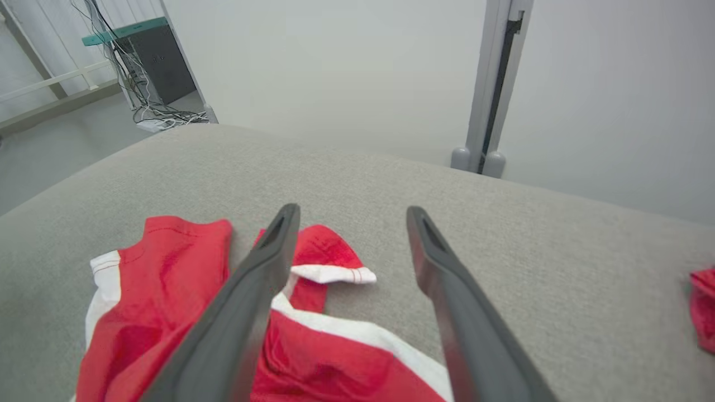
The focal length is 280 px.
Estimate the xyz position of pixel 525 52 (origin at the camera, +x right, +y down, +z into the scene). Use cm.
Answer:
(28.8, -24.4, 45.6)

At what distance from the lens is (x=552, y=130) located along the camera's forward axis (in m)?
0.50

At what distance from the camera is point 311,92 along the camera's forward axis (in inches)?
29.48

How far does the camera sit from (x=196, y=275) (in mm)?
221

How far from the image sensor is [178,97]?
1.86 meters

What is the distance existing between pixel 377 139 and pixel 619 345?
2.011 feet

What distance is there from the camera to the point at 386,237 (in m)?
0.26

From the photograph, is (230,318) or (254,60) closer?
(230,318)

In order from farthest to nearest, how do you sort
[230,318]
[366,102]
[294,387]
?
[366,102], [294,387], [230,318]

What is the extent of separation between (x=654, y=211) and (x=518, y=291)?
50.5 centimetres

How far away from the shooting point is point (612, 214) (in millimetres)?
271

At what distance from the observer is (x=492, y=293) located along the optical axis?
7.97 inches

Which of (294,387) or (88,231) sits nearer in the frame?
(294,387)

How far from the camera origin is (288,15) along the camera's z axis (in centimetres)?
65.0

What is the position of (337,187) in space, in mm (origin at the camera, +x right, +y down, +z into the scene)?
(-23, -11, 334)

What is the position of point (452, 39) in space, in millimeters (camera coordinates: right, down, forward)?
(178, -288, 500)

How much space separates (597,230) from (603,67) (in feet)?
1.07

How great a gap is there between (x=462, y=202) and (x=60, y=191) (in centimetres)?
58.0

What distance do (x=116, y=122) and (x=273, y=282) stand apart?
7.857ft

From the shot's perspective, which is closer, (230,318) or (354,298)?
(230,318)

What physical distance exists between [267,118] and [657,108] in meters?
0.93

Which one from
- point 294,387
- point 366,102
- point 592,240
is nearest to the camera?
point 294,387

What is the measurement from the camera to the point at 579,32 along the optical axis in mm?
404
